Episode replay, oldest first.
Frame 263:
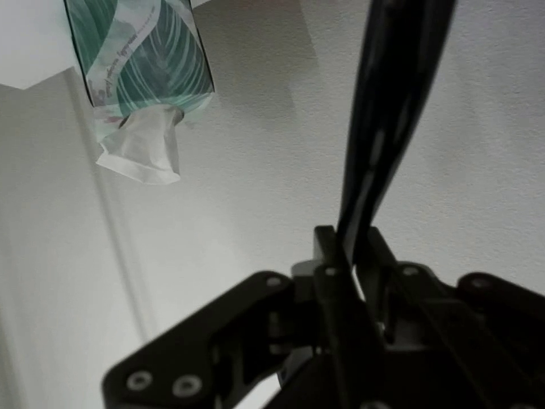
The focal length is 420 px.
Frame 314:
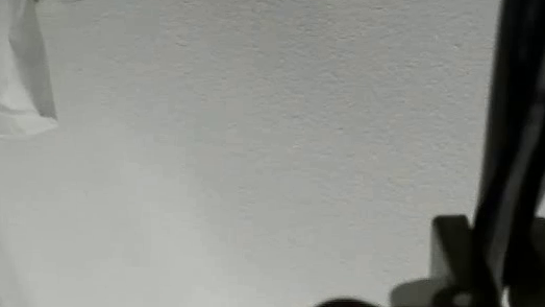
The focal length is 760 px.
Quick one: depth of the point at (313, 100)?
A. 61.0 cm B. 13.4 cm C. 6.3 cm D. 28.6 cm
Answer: A
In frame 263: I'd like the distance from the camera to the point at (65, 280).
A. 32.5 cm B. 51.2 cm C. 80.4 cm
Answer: C
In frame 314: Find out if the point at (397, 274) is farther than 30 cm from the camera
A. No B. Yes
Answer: B
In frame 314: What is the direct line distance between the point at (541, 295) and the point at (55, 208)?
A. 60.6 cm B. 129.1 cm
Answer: A
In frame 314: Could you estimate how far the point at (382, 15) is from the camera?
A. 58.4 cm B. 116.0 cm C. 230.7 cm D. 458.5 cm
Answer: A
